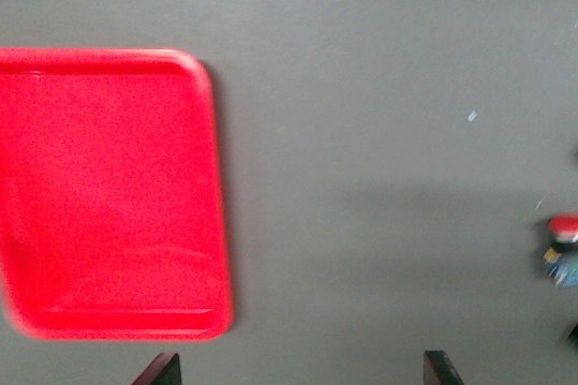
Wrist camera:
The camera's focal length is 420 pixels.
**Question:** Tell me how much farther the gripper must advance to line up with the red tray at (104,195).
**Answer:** 0.317 metres.

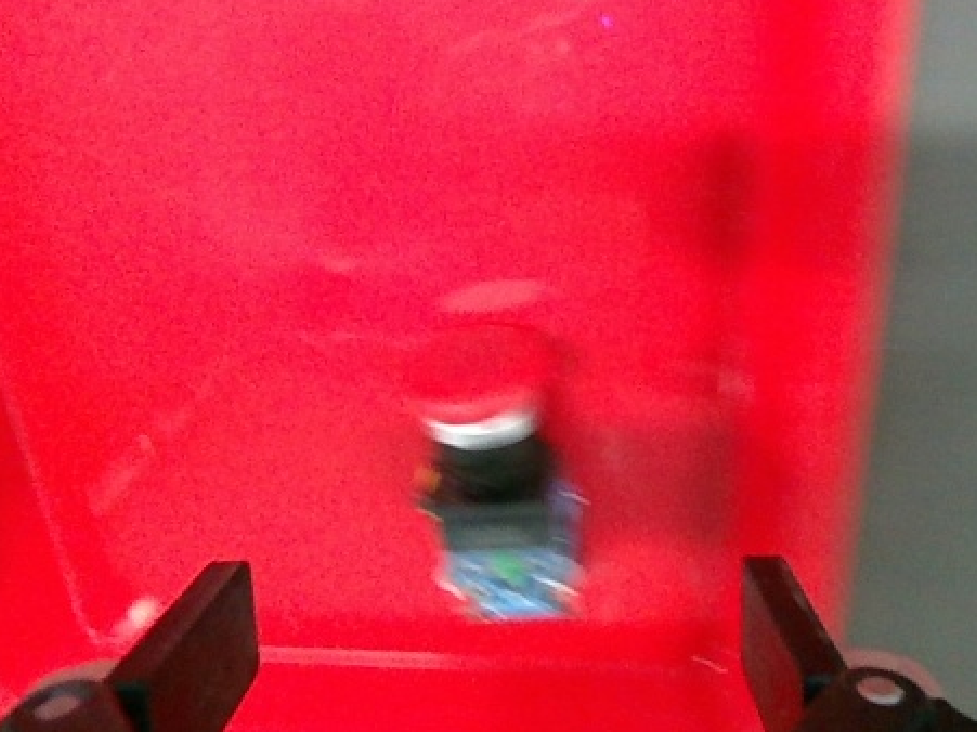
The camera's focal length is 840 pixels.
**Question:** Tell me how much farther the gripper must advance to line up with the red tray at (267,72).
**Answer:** 0.051 metres.

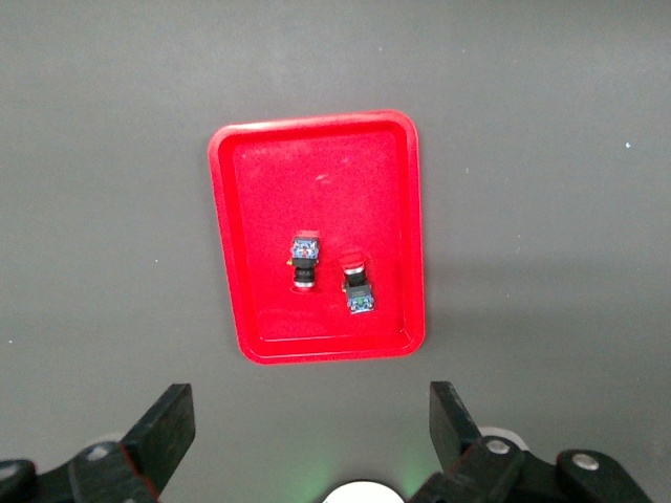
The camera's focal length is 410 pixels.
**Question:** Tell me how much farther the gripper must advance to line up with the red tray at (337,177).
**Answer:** 0.391 metres.

